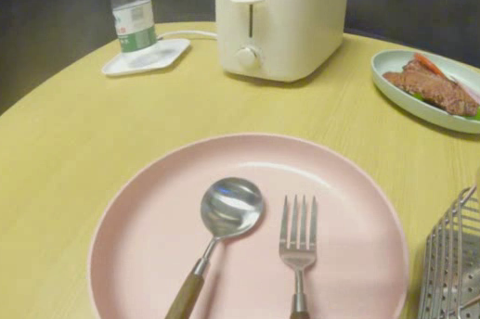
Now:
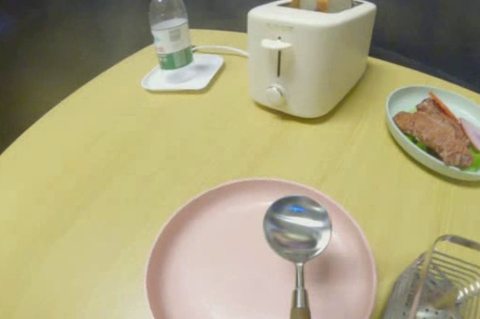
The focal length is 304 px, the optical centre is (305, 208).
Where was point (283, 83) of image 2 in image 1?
[257, 44]
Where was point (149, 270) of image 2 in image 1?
[94, 253]
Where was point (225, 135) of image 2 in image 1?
[193, 105]
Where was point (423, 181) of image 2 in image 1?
[426, 135]
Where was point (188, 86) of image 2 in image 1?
[152, 67]
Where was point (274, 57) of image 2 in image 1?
[245, 15]
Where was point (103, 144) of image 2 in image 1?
[61, 130]
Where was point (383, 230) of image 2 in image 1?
[395, 188]
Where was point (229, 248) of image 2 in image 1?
[203, 221]
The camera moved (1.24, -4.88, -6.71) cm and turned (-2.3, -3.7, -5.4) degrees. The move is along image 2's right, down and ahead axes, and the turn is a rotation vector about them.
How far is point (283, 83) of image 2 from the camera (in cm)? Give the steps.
Same point in image 1: (257, 44)
Lens distortion: too large to triangulate
Depth by eye ≈ 35.4 cm
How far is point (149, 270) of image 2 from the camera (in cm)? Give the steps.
Same point in image 1: (94, 253)
Lens distortion: too large to triangulate
Depth by eye ≈ 23.8 cm
